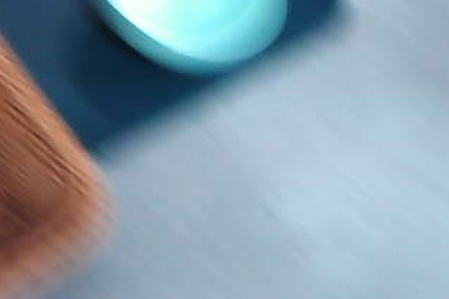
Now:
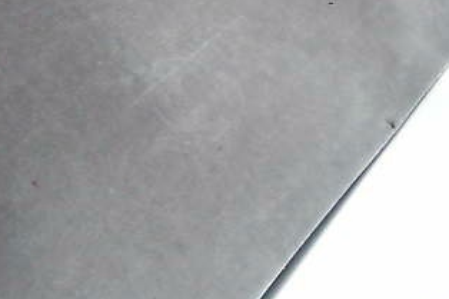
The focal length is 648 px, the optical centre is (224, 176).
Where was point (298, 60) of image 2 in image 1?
[430, 204]
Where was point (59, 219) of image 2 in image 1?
out of view
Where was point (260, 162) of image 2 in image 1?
out of view
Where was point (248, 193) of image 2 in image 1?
out of view
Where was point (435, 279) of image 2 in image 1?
out of view
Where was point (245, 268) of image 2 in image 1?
out of view
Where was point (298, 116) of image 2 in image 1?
[429, 261]
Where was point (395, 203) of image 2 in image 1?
out of view
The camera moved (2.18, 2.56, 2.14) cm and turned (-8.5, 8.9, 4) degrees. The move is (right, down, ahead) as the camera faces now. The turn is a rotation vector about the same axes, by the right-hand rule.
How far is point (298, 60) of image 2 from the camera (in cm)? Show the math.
In image 1: (430, 204)
Lens distortion: small
Without the rotation = (430, 204) rotated by (8.5, -8.9, -4) degrees = (322, 98)
Disparity in y = 98 - 60 = 38 px
Pixels from centre = 98 - 176 = -78 px
Depth = (focal length · move down - pixels from centre · move ahead) / disparity = (648 · 2.56 - (-78) · 2.14) / 38 = (1658.88 - (-166.92)) / 38 = 1825.8 / 38 = 48.0 cm
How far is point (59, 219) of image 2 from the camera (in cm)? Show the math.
In image 1: out of view, so can't triangulate
Estimated depth ≈ 37.0 cm
